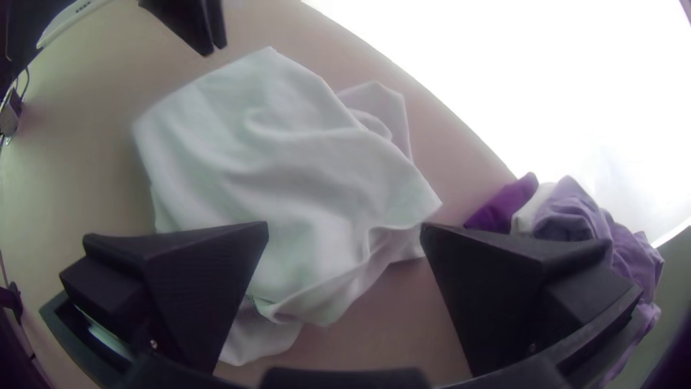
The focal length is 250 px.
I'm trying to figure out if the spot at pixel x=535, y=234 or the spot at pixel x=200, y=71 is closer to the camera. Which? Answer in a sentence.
Weighing the spot at pixel x=535, y=234 against the spot at pixel x=200, y=71 for camera distance, the nearer is the spot at pixel x=535, y=234.
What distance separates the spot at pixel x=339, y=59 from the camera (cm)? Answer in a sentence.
Seen from the camera, the spot at pixel x=339, y=59 lies at a depth of 35.6 centimetres.
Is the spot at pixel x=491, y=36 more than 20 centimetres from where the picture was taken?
yes
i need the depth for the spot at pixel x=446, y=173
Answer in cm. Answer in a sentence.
The camera is separated from the spot at pixel x=446, y=173 by 30.3 centimetres.
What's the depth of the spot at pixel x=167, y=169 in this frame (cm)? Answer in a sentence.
The range from the camera to the spot at pixel x=167, y=169 is 15.9 centimetres.
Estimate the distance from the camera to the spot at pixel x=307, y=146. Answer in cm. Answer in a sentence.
The image puts the spot at pixel x=307, y=146 at a depth of 16.9 centimetres.
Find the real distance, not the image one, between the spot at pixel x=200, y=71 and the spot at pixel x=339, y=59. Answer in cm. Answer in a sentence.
The distance from the spot at pixel x=200, y=71 to the spot at pixel x=339, y=59 is 20.6 centimetres.
